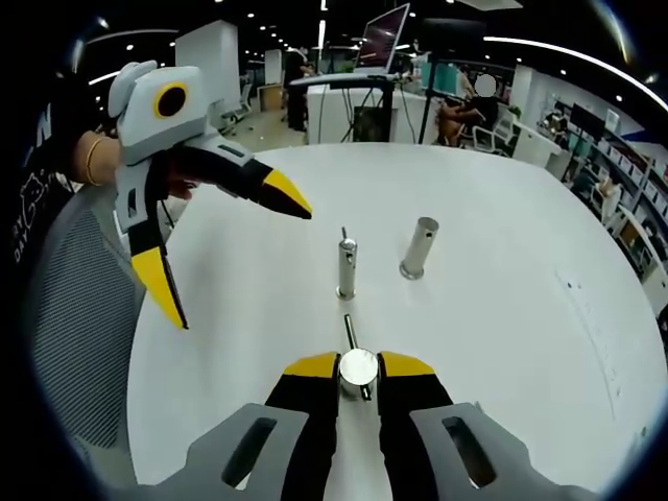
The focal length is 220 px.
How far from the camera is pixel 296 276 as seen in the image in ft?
0.715

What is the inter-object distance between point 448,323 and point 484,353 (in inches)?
1.91

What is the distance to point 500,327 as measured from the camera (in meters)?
0.178

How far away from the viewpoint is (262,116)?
3731mm

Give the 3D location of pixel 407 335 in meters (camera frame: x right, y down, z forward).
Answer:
(0.051, 0.069, 0.177)

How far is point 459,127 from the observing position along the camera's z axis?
1690mm

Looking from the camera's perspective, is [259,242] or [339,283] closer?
[339,283]

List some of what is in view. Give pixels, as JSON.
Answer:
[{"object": "cotter pin", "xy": [350, 334]}]

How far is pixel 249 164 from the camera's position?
15.5 centimetres

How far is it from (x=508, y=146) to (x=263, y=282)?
12.605 feet

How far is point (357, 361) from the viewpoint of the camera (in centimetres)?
10.5

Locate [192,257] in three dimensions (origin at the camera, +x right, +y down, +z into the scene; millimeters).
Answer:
(-196, 2, 229)

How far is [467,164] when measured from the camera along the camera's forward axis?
1.486 ft

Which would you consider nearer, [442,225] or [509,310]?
[509,310]

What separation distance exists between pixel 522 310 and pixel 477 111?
2.344 m

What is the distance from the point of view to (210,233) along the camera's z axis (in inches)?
10.23

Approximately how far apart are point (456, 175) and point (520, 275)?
0.848ft
